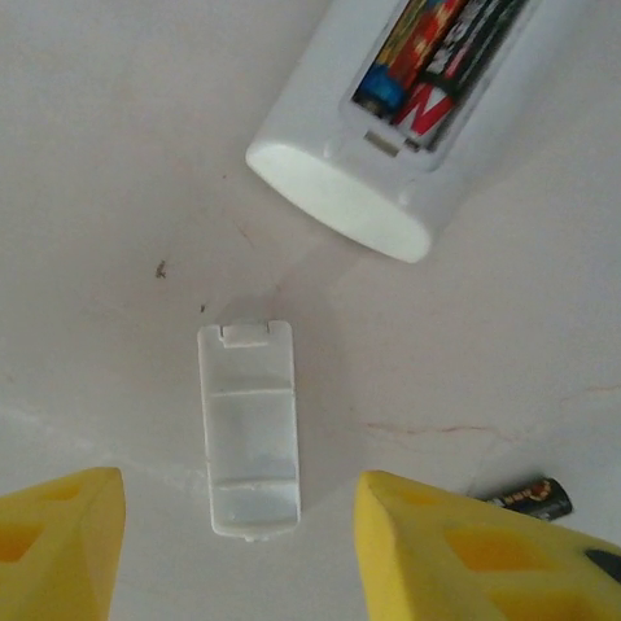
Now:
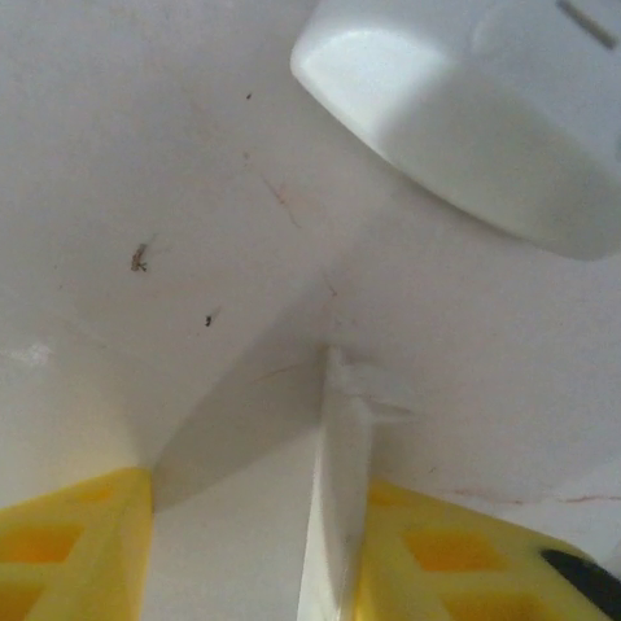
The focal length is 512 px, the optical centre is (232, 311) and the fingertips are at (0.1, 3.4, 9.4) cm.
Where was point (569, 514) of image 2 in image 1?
[445, 440]
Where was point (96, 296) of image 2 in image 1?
[134, 293]
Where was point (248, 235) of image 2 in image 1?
[225, 255]
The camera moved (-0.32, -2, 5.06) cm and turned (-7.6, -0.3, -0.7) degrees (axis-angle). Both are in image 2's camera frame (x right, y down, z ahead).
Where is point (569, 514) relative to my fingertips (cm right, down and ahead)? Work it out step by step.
In image 1: (445, 440)
Lens distortion: small
With the camera's turn undone = (445, 440) rotated by (7.6, 0.3, 0.7) degrees = (442, 372)
Shift in y = 372 - 514 = -142 px
Pixels from centre = 372 - 311 = 61 px
Depth = (focal length × move down - pixels from centre × move ahead) / shift = (512 × (-2) - 61 × 5.06) / (-142) = (-1024 - 308.66) / (-142) = -1332.66 / (-142) = 9.4 cm
Right of the camera ≈ 6.3 cm
Down from the camera ≈ 3.8 cm
Offset = (right, down, depth) - fingertips = (6.3, 3.8, 9.4) - (0.1, 3.4, 9.4) = (6.2, 0.4, 0.0) cm
Between the fingers? no
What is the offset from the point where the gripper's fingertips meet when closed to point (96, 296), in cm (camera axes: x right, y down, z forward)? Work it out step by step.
In image 1: (134, 293)
Lens distortion: small
With the camera's turn undone = (134, 293) rotated by (7.6, 0.3, 0.7) degrees = (136, 223)
Shift in y = 223 - 296 = -73 px
Pixels from centre = 223 - 311 = -88 px
Depth = (focal length × move down - pixels from centre × move ahead) / shift = (512 × (-2) - (-88) × 5.06) / (-73) = (-1024 - (-445.28)) / (-73) = -578.72 / (-73) = 7.9 cm
Right of the camera = (x - centre x) × depth / focal length = (96 - 232) × 7.9 / 512 = -2.1 cm
Down from the camera = (y - centre y) × depth / focal length = (296 - 311) × 7.9 / 512 = -0.2 cm
Offset = (right, down, depth) - fingertips = (-2.1, -0.2, 7.9) - (0.1, 3.4, 9.4) = (-2.2, -3.6, -1.5) cm
Between the fingers? no
